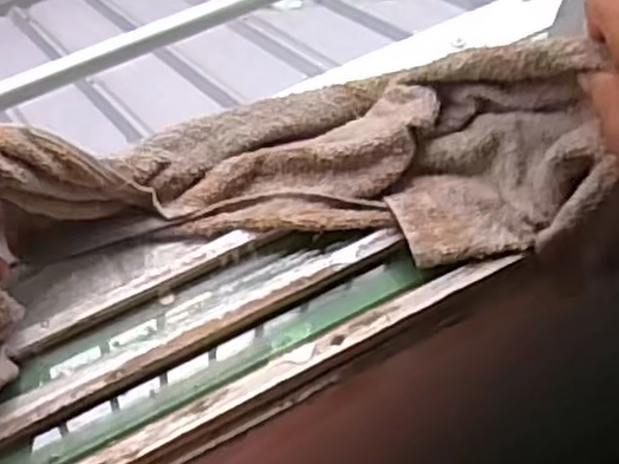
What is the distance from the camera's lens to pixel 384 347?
446 millimetres

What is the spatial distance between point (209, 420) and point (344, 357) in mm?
76

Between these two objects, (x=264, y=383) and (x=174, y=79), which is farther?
(x=174, y=79)

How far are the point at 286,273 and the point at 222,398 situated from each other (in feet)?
0.268

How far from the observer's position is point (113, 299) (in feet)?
1.400

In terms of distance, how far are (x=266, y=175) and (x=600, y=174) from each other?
0.173m

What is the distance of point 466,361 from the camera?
112.8cm

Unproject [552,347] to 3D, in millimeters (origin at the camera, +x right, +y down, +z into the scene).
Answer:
(300, 146, 1101)

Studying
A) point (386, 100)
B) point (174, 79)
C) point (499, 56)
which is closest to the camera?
point (499, 56)

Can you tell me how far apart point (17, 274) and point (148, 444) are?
13.2 cm

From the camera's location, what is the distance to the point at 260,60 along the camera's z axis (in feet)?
6.627

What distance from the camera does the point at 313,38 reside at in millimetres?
2037

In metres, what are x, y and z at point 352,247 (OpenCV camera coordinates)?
(0.022, 0.008, 0.459)

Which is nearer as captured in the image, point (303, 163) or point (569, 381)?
point (303, 163)

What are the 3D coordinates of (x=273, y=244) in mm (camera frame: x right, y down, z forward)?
(-21, 7, 465)

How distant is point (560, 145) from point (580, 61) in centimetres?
4.2

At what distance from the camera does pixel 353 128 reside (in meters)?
0.496

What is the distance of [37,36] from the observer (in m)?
2.323

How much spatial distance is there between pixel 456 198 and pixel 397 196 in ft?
0.105

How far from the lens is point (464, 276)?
455 millimetres

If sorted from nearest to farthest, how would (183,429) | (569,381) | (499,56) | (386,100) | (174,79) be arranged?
(183,429), (499,56), (386,100), (569,381), (174,79)

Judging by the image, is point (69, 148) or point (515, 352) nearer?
point (69, 148)

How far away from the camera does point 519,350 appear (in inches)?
43.82
